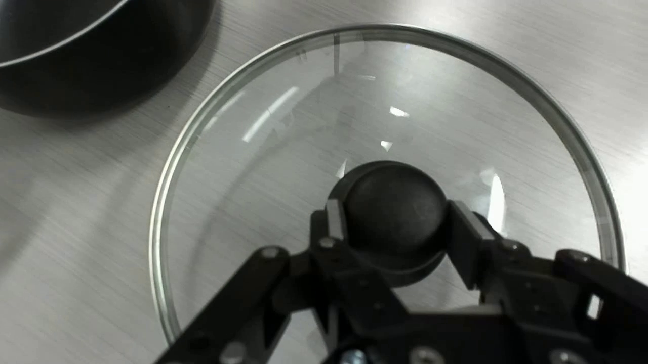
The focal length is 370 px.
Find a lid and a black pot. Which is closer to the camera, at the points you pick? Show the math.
Lid: pixel (363, 94), depth ~ 30.5 cm
Black pot: pixel (93, 52), depth ~ 22.9 cm
Depths: 22.9 < 30.5
Answer: black pot
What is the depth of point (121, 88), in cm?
27.6
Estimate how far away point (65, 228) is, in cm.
30.0
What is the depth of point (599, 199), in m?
0.19
